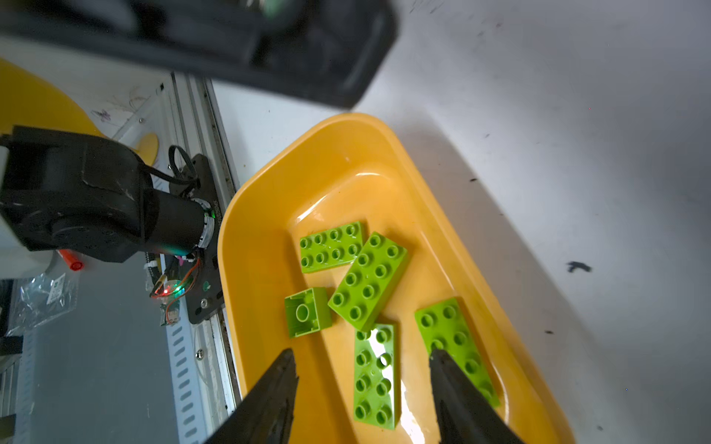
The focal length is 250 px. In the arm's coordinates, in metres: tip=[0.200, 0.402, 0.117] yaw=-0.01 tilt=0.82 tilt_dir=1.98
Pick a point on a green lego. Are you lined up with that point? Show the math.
Green lego: pixel (374, 376)
Spot straight below the gripper: (411, 330)
Gap right in the image ~ -0.028 m
Gap up in the image ~ -0.030 m
Image right, in the arm's axes = (cos(yaw), sin(yaw)) = (cos(-0.01), sin(-0.01)) = (1.000, -0.010)
Image up, in the arm's axes = (-sin(yaw), cos(yaw)) = (0.010, 1.000)
Move = gap right * image right + gap up * image up = -0.028 * (1.000, -0.010) + (-0.030) * (0.010, 1.000) = (-0.028, -0.030) m
New position = tip + move = (0.200, 0.402) + (-0.028, -0.030) = (0.172, 0.372) m
Distance to move = sqrt((-0.028)**2 + (-0.030)**2) = 0.041 m
Lined up (within 0.02 m)? 0.041 >= 0.02, so no
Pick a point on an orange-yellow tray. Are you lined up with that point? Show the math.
Orange-yellow tray: pixel (269, 215)
Spot straight below the gripper: (411, 330)
Gap right in the image ~ -0.120 m
Gap up in the image ~ 0.089 m
Image right, in the arm's axes = (cos(yaw), sin(yaw)) = (cos(-0.01), sin(-0.01)) = (1.000, -0.010)
Image up, in the arm's axes = (-sin(yaw), cos(yaw)) = (0.010, 1.000)
Move = gap right * image right + gap up * image up = -0.120 * (1.000, -0.010) + 0.089 * (0.010, 1.000) = (-0.119, 0.090) m
New position = tip + move = (0.200, 0.402) + (-0.119, 0.090) = (0.081, 0.492) m
Distance to move = sqrt((-0.119)**2 + 0.090**2) = 0.149 m
Lined up (within 0.02 m)? 0.149 >= 0.02, so no
